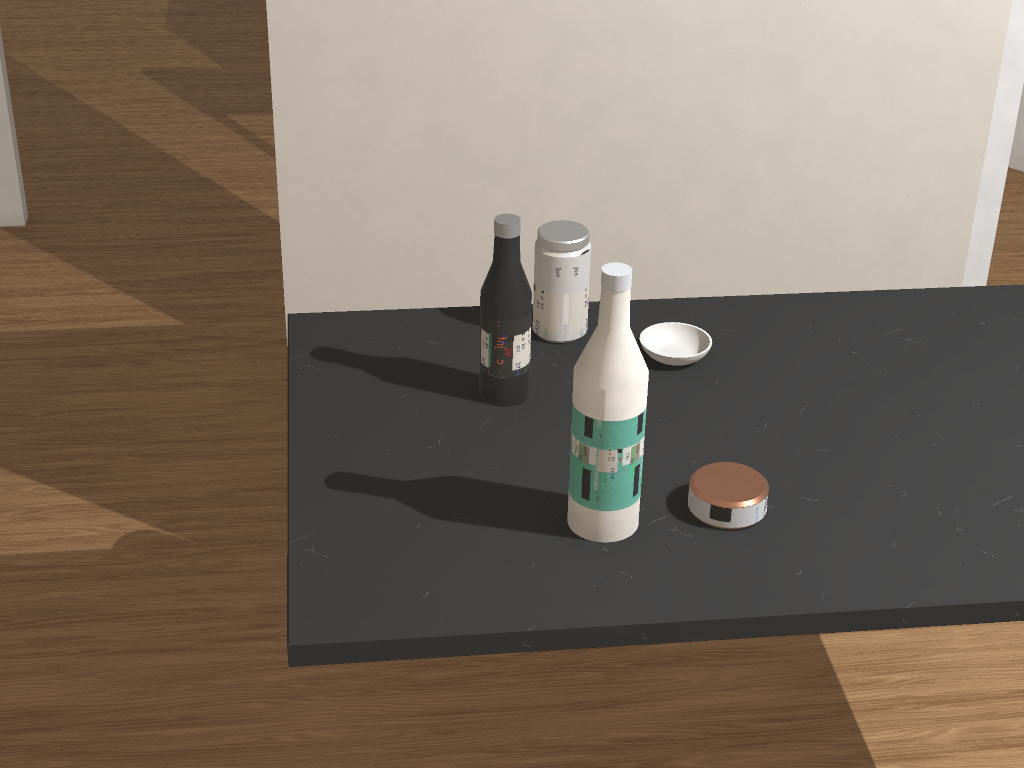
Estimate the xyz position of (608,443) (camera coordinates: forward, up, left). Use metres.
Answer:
(1.658, -0.060, -0.097)

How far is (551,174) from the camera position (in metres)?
2.330

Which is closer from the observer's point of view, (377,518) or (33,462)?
(377,518)

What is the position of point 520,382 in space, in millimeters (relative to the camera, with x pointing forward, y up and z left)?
(1941, 2, -10)

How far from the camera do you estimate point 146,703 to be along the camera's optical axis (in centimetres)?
240.0

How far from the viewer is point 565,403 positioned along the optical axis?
77.15 inches

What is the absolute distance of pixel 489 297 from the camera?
1885mm

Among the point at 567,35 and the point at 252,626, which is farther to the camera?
the point at 252,626

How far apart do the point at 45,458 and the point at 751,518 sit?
64.14 inches

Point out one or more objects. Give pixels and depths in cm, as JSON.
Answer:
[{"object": "bowl", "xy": [675, 343], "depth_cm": 208.0}, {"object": "bottle", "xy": [608, 420], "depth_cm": 164.4}]

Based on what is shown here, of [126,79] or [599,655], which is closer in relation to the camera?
[599,655]

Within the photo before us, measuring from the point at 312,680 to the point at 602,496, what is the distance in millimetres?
913

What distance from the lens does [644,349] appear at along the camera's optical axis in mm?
2035

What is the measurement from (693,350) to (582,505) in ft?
1.392

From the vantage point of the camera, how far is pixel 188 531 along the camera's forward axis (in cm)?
276.6

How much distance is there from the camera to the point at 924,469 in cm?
185.0

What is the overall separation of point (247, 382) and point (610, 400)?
167.2cm

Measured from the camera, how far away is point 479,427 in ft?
6.267
